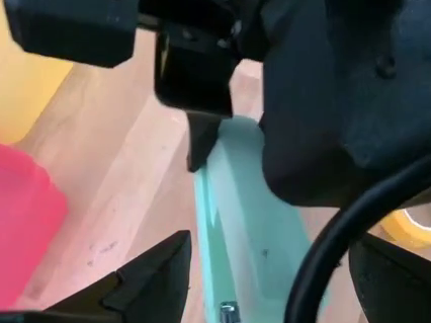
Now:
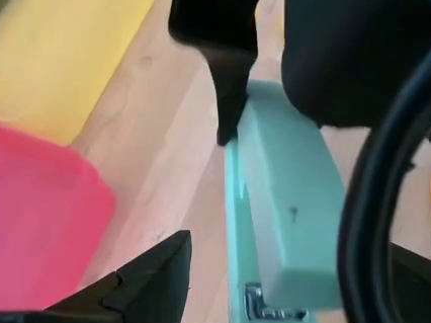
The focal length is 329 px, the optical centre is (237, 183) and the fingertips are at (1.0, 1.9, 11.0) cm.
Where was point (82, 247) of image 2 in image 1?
[29, 252]
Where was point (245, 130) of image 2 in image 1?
[215, 163]
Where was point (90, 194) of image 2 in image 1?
[40, 199]
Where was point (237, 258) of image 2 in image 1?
[212, 279]
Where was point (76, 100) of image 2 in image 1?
[23, 103]
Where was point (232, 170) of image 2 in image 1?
[202, 196]
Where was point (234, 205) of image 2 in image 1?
[206, 229]
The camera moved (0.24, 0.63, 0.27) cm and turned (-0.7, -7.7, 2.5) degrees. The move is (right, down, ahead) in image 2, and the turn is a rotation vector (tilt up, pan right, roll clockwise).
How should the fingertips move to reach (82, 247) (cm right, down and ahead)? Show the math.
In image 1: (29, 252)
Lens distortion: small
Corrected for the turn = (29, 252) rotated by (0.7, 7.7, -2.5) degrees = (90, 251)
Parallax in x = 90 - 82 = 8 px, too small to triangulate
Depth by eye ≈ 25.2 cm
Right of the camera = (x - centre x) * depth / focal length = (82 - 237) * 25.2 / 329 = -11.9 cm
Down from the camera = (y - centre y) * depth / focal length = (247 - 183) * 25.2 / 329 = 4.9 cm
From the fingertips = (right, down, depth) - fingertips = (-11.9, 4.9, 25.2) - (1.0, 1.9, 11.0) = (-12.9, 3.0, 14.2) cm
Would the fingertips close on that exact spot? no
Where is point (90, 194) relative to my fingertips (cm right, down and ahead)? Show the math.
In image 1: (40, 199)
Lens distortion: small
Corrected for the turn = (40, 199) rotated by (0.7, 7.7, -2.5) degrees = (97, 201)
Parallax in x = 97 - 90 = 7 px, too small to triangulate
Depth by eye ≈ 23.9 cm
Right of the camera = (x - centre x) * depth / focal length = (90 - 237) * 23.9 / 329 = -10.7 cm
Down from the camera = (y - centre y) * depth / focal length = (194 - 183) * 23.9 / 329 = 0.8 cm
From the fingertips = (right, down, depth) - fingertips = (-10.7, 0.8, 23.9) - (1.0, 1.9, 11.0) = (-11.7, -1.1, 12.9) cm
Would the fingertips close on that exact spot? no
